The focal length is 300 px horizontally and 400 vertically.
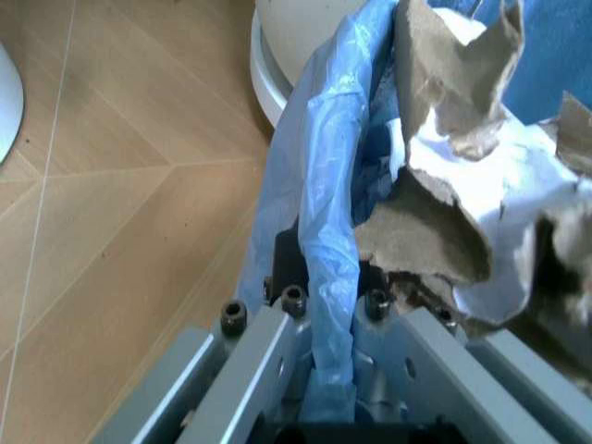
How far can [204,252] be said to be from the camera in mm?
474

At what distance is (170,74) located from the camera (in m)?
0.585

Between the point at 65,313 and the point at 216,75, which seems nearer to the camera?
the point at 65,313

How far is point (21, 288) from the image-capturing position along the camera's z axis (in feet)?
1.371

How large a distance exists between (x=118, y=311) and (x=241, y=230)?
0.198 m

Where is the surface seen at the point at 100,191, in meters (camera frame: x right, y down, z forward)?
(-0.314, -0.037, 0.483)

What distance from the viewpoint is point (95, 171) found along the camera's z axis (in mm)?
494

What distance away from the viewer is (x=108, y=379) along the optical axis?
0.396 meters

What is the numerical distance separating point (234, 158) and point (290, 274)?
45.3cm

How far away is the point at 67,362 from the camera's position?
396 millimetres

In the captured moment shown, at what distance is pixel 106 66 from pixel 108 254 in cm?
29.9

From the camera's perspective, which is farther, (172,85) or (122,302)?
(172,85)

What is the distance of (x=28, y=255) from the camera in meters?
0.434

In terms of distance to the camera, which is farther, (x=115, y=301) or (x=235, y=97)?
(x=235, y=97)

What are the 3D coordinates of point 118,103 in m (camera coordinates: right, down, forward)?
(-0.321, -0.165, 0.546)

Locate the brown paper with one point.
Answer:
[434, 232]

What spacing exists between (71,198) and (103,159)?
0.067 meters

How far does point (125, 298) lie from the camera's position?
433mm
